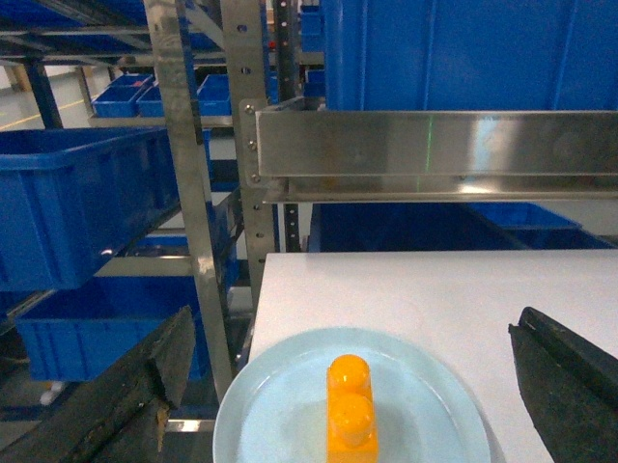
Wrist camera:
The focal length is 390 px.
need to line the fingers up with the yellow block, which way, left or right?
Right, as far as I can tell.
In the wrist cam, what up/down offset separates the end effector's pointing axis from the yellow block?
Moving 13.5 centimetres down aligns it.
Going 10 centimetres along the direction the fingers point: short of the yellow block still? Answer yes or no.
no
